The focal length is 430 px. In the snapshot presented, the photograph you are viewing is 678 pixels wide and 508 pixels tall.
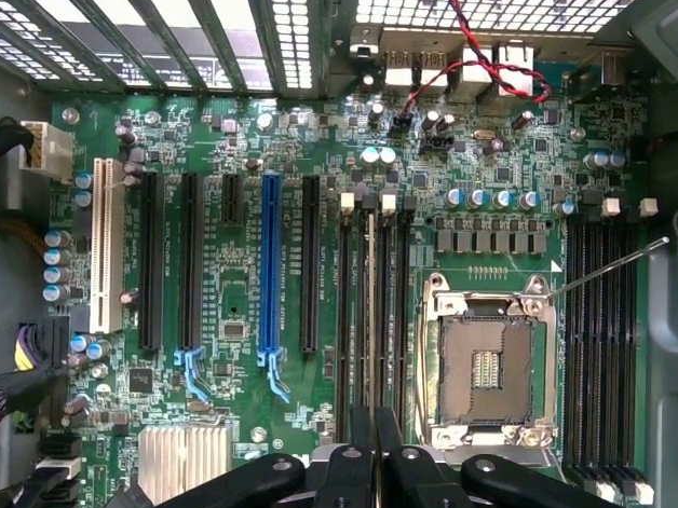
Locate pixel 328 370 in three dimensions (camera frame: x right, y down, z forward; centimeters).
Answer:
(-0.5, 6.3, 22.8)

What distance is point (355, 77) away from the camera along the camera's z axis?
0.231 meters

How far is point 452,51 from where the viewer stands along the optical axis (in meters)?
0.214

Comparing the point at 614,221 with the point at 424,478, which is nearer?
the point at 424,478

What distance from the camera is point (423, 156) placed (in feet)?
0.764

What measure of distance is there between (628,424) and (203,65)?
290 millimetres

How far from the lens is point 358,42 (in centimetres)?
20.5

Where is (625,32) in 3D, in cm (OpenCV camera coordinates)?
(13.3, -10.2, 19.6)

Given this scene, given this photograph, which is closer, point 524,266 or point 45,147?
point 45,147

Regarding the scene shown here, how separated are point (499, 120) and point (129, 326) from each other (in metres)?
0.230

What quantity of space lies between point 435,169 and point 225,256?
12.3 cm

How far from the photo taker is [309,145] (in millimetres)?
230

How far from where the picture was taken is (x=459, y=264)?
0.232 metres

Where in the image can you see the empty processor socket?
(487, 364)

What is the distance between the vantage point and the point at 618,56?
8.34 inches

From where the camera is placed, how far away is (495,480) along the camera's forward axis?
9.5 centimetres

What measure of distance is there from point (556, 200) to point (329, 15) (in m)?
0.157

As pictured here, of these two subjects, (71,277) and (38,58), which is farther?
(71,277)
